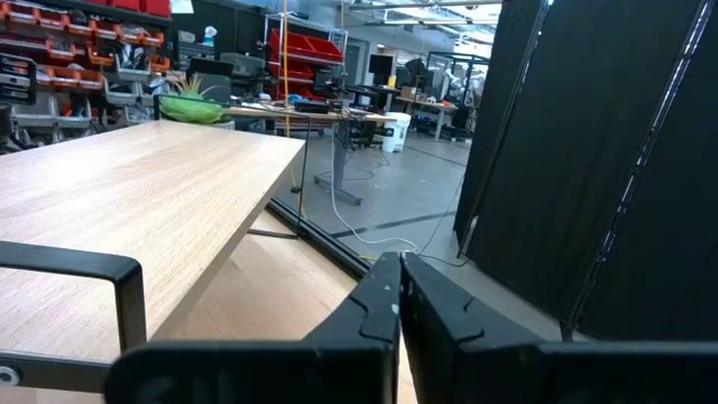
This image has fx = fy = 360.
How far away does the surface at (401, 81) sit from the point where this was shot? No need to be exact.
=> 5.2 metres
Depth of the surface at (592, 98) from the viewer? No need to be exact.
=> 1.8 metres
Which one's nearer, the surface at (152, 153) or the surface at (688, 241)?
=> the surface at (152, 153)
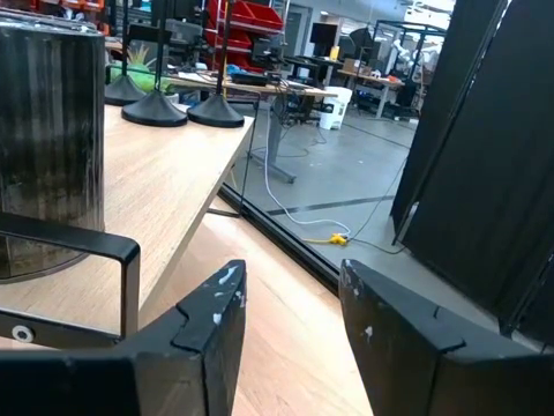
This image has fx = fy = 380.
How far away does the surface at (290, 280) sit from the point where this was shot? No need to be exact.
=> 0.4 metres
Depth of the surface at (459, 183) from the viewer? No need to be exact.
=> 2.2 metres
Which one's nearer, the surface at (305, 44) or the surface at (55, 157)?
=> the surface at (55, 157)
